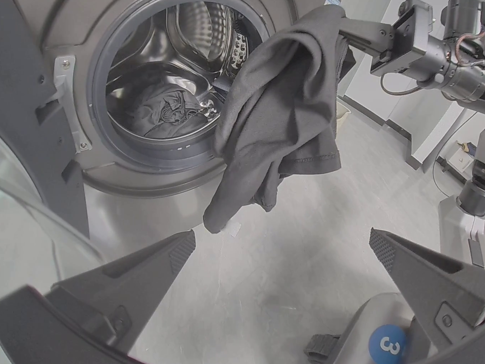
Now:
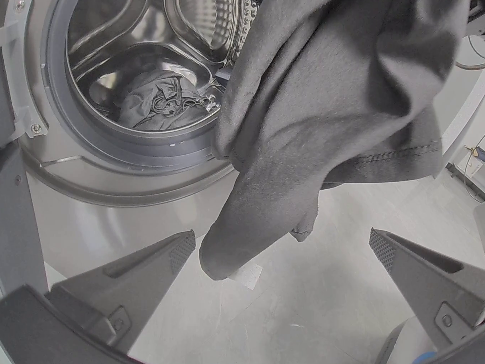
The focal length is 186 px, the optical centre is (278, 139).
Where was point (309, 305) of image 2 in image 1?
[294, 282]
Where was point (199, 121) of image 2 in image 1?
[200, 128]
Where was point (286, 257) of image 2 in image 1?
[275, 241]
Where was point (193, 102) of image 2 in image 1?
[195, 112]
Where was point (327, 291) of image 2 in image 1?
[310, 271]
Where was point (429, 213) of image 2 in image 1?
[415, 206]
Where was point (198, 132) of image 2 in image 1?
[200, 138]
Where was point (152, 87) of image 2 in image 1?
[160, 99]
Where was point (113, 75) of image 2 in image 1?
[124, 88]
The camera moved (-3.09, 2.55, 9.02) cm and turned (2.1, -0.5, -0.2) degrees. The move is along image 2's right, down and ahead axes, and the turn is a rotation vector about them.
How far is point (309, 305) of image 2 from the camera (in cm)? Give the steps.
Same point in image 1: (294, 282)
Lens distortion: too large to triangulate
Estimated depth ≈ 40.9 cm
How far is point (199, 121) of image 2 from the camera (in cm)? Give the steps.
Same point in image 1: (200, 128)
Lens distortion: small
With the camera's turn undone = (200, 128) rotated by (-2.1, 0.5, 0.2) degrees = (202, 135)
Shift in y = 135 - 121 = 14 px
Pixels from centre = 135 - 139 = -4 px
Depth = (focal length × move down - pixels from centre × move ahead) / shift = (186 × 2.55 - (-4) × 9.02) / 14 = (474.3 - (-36.08)) / 14 = 510.38 / 14 = 36.5 cm
